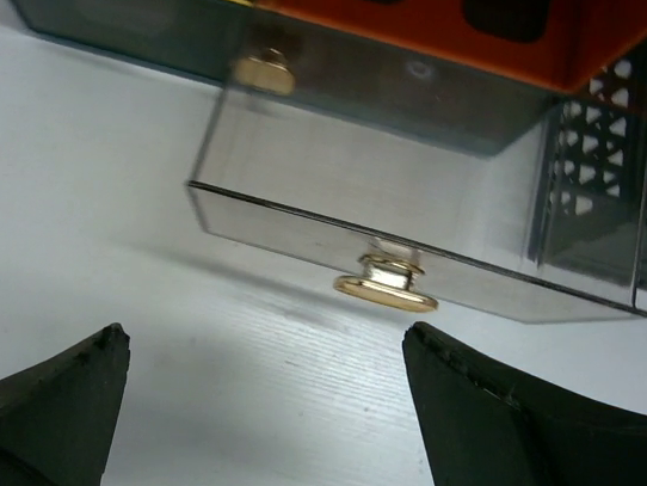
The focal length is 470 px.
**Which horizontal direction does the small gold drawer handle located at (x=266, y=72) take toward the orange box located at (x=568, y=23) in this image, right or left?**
Right

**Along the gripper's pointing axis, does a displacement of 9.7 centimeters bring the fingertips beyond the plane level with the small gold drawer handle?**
No

